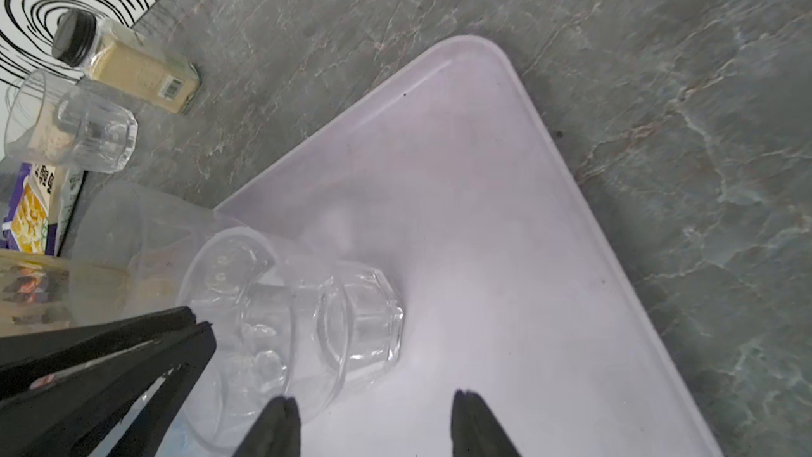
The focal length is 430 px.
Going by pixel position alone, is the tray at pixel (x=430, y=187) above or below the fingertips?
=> above
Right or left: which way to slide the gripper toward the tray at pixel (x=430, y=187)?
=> right
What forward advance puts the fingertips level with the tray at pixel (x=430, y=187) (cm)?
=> 14.8
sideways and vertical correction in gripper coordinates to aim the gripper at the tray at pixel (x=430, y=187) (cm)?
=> 3.5 to the right, 2.9 down
